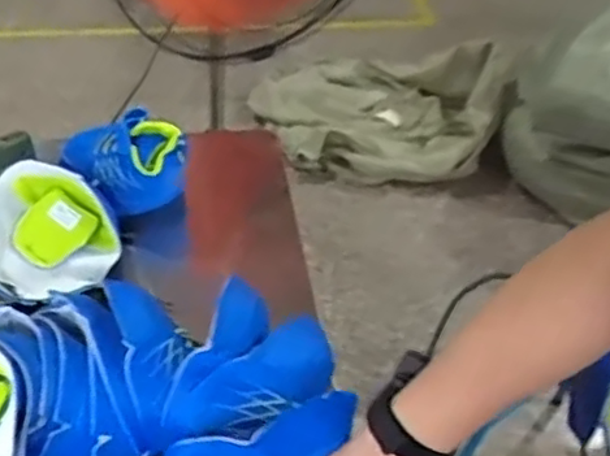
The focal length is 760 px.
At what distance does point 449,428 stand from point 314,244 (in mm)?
1563

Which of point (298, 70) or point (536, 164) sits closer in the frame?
point (536, 164)

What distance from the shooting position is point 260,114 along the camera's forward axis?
8.654ft

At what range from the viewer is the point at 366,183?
2.312m

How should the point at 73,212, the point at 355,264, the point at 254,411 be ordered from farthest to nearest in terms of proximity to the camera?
the point at 355,264
the point at 73,212
the point at 254,411

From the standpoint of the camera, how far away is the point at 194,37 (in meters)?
1.218

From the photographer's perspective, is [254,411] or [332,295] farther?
[332,295]

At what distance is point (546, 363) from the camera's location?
483mm

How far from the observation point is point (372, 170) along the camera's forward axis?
232.8 centimetres

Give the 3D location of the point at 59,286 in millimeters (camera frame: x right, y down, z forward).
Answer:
(-281, 66, 844)

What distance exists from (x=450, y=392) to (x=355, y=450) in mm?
114

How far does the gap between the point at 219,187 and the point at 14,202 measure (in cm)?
34.1

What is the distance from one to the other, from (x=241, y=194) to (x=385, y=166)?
1240 millimetres

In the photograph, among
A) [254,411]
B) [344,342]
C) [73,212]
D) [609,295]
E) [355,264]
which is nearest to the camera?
[609,295]

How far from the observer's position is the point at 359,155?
7.726 ft

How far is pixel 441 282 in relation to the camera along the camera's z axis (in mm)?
2008

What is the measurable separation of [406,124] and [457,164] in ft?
0.741

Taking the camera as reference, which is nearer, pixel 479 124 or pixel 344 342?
pixel 344 342

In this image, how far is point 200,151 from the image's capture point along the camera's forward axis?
1121 millimetres

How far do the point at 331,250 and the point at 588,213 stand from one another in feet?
2.130

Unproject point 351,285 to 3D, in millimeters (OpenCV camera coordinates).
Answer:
(119, 148, 1976)

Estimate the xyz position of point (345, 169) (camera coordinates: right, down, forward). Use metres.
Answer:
(0.118, -0.174, 2.343)

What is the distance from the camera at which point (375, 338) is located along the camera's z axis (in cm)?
183.6
